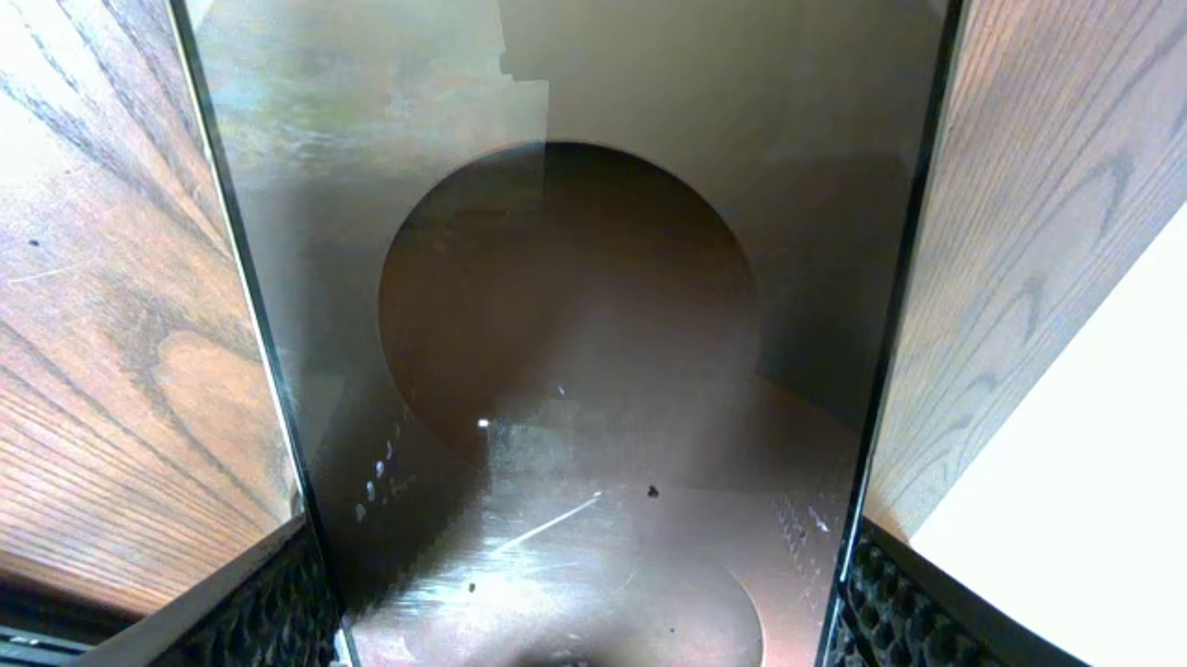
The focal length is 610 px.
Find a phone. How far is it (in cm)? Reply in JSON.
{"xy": [575, 195], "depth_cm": 7.1}
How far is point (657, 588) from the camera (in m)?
0.093
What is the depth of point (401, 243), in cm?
7.4
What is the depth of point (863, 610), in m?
0.076
